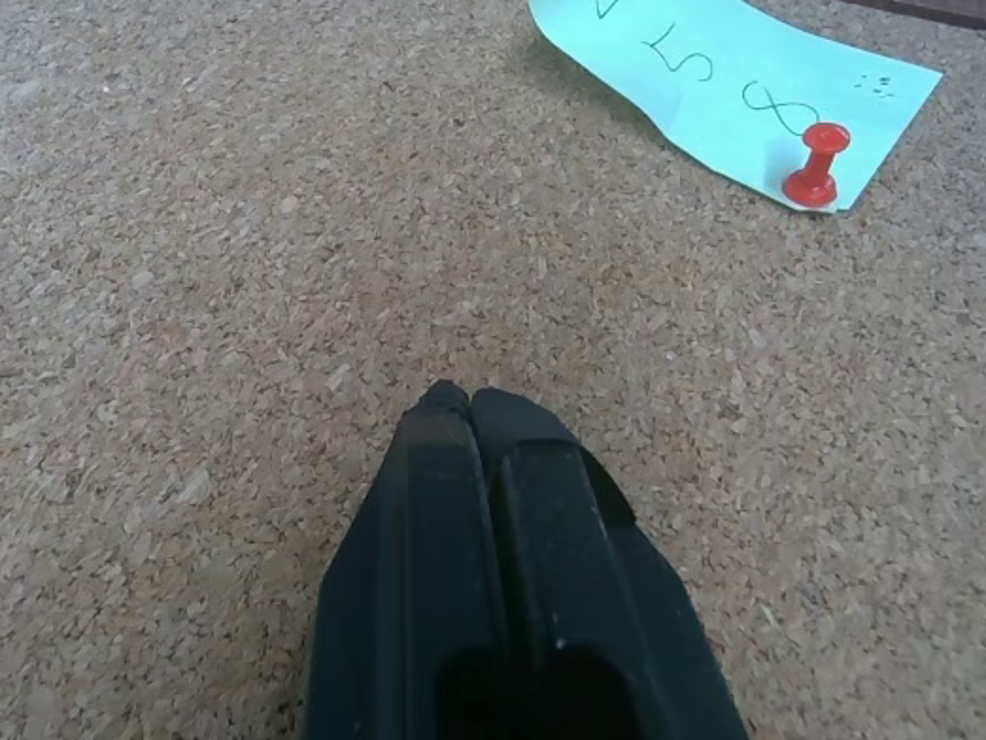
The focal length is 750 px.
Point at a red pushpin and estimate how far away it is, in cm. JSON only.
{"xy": [822, 168], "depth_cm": 12.3}
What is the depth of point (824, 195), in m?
0.12
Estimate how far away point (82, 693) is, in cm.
8.7
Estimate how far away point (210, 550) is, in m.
0.10
